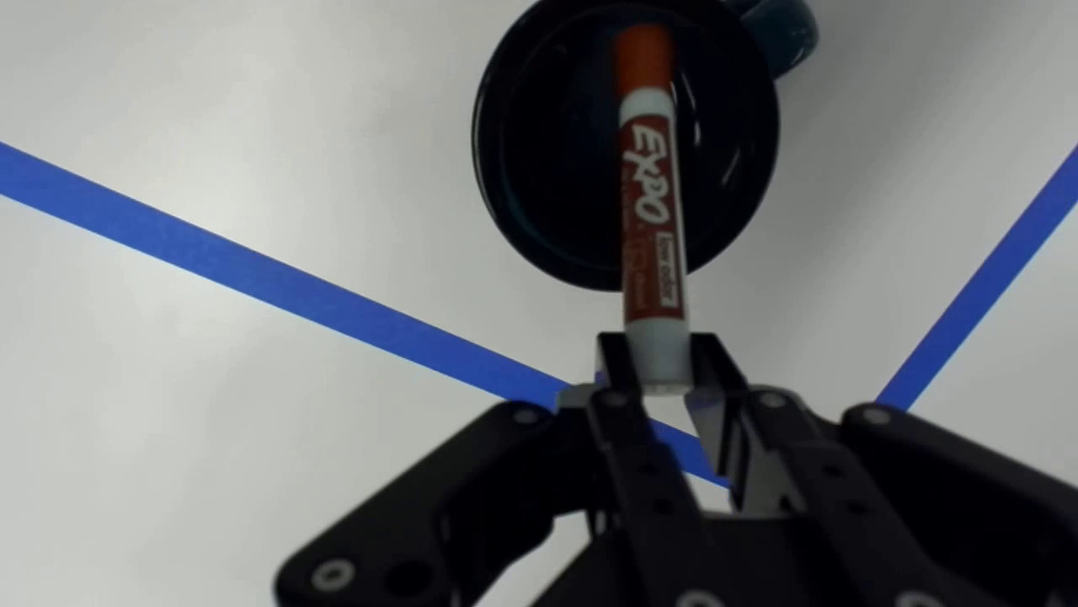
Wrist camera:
Determine the physical width of the red-brown label.
Answer:
1.6 cm.
Please report the distance between the lens and the marker.
Answer:
17.5 cm.
